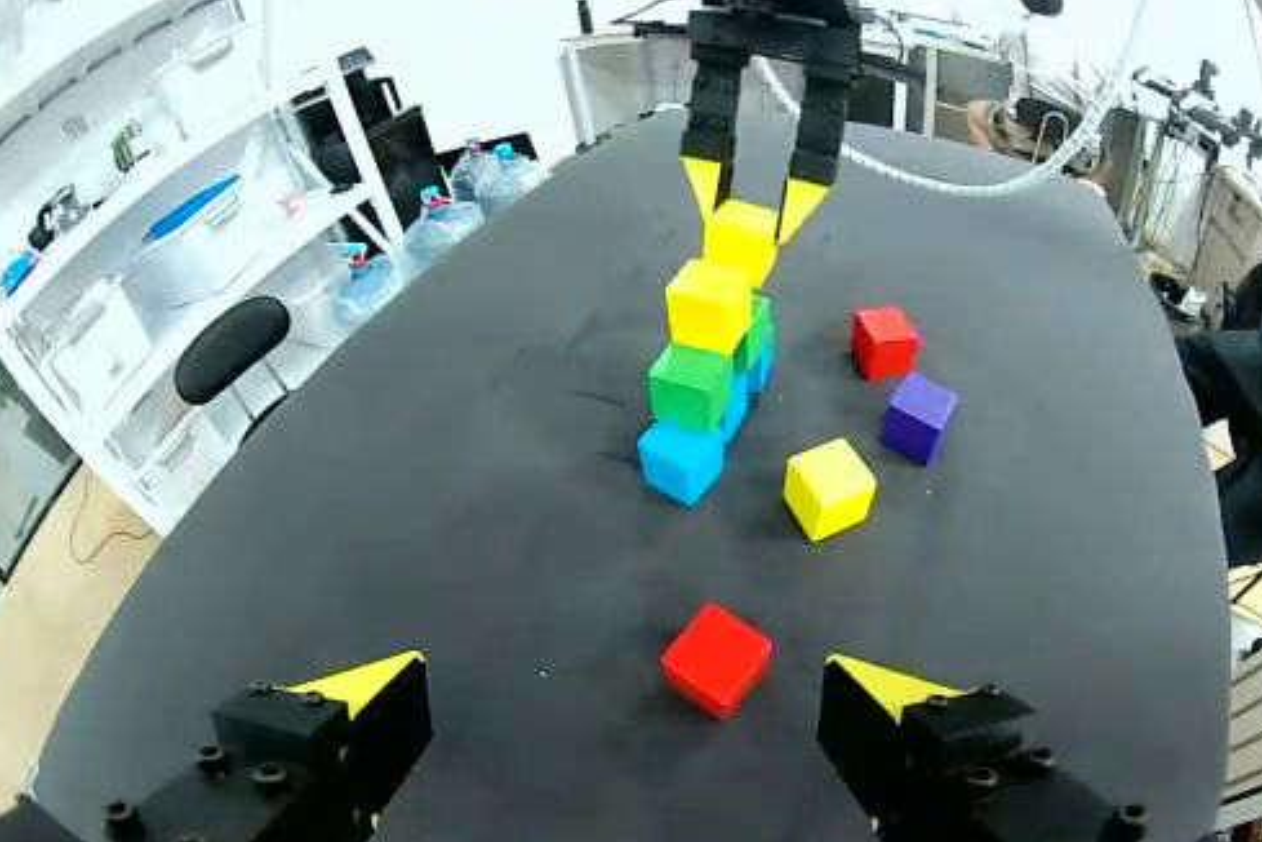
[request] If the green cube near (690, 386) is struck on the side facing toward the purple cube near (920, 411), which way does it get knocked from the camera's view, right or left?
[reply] left
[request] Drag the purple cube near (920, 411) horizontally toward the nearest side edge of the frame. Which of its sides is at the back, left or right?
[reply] left
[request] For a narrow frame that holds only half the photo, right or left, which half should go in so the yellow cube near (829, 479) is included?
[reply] right
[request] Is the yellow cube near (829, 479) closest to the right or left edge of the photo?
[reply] right
